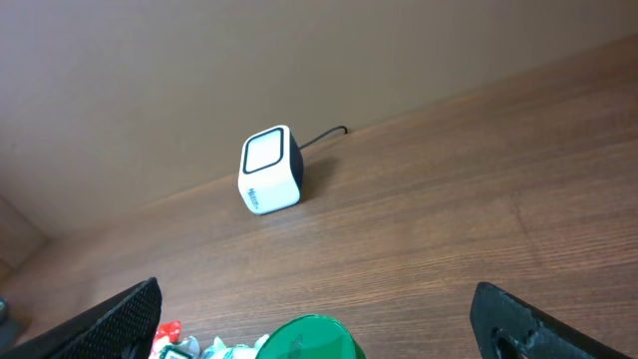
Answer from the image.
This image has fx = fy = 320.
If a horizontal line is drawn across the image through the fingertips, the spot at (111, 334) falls below it.
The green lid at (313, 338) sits 4 in from the gripper's fingertips.
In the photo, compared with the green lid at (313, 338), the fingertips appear higher.
